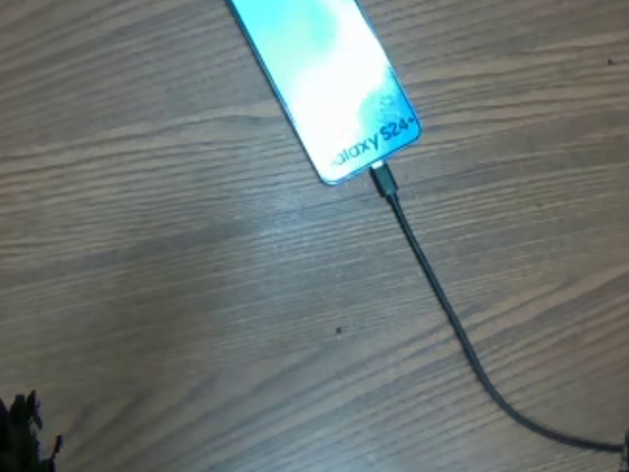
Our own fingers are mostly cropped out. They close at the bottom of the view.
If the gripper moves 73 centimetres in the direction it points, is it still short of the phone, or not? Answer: Nope.
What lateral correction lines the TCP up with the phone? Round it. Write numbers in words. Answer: Left one centimetre.
